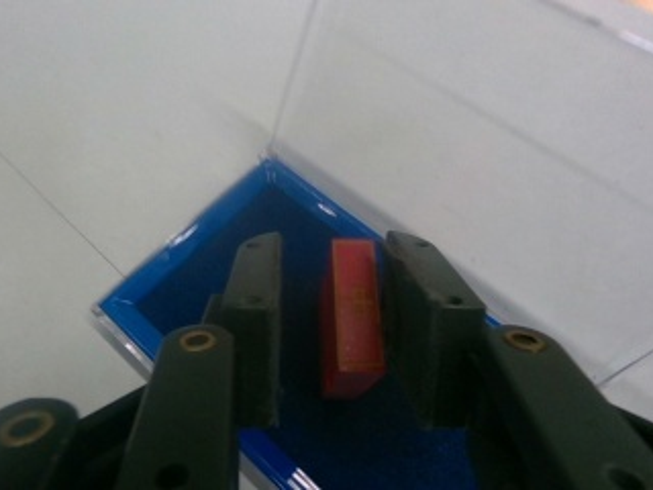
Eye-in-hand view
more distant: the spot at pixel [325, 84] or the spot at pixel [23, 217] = spot at pixel [325, 84]
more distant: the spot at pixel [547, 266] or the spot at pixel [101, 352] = spot at pixel [547, 266]
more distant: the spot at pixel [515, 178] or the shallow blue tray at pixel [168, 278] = spot at pixel [515, 178]
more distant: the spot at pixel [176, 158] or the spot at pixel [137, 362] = spot at pixel [176, 158]
